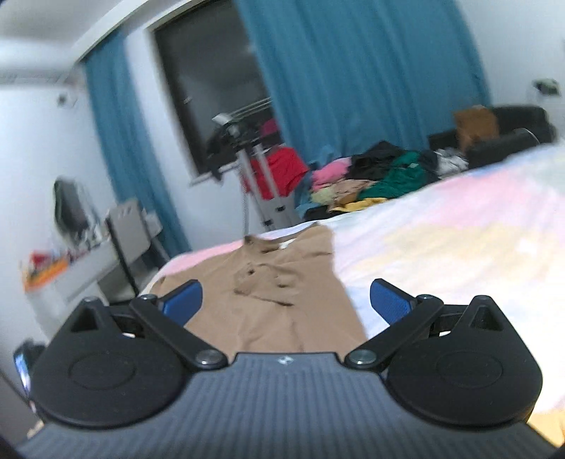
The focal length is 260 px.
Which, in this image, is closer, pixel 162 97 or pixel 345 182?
pixel 345 182

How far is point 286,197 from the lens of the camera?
1603mm

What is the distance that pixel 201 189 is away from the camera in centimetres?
200.7

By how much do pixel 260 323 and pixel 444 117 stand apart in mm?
1832

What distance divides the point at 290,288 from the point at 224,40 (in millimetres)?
1998

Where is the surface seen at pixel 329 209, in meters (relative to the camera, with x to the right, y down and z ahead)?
(0.232, -0.056, 1.410)

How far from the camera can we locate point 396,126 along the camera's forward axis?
1.61 m

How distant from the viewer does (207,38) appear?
1.67 m

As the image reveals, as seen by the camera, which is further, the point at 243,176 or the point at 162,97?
the point at 162,97

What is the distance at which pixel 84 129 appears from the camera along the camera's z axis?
1.67 m

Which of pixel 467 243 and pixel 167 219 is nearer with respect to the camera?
pixel 467 243

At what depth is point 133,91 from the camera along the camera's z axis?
174.5cm

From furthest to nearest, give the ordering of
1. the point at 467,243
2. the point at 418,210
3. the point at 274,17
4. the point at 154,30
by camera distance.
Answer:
1. the point at 154,30
2. the point at 274,17
3. the point at 418,210
4. the point at 467,243

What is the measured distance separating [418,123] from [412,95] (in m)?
0.20

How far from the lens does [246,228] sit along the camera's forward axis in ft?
6.51

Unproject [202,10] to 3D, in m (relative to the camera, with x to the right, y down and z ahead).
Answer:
(-0.700, -1.744, 1.577)

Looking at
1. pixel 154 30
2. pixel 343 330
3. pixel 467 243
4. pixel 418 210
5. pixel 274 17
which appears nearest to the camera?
pixel 343 330

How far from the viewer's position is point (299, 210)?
161.3 centimetres

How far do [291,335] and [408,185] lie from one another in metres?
1.07

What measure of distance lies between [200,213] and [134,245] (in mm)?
684

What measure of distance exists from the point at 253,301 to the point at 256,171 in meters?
1.11

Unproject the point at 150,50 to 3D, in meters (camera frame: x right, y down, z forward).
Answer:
(-1.152, -1.436, 1.647)

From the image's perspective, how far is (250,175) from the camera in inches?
51.48
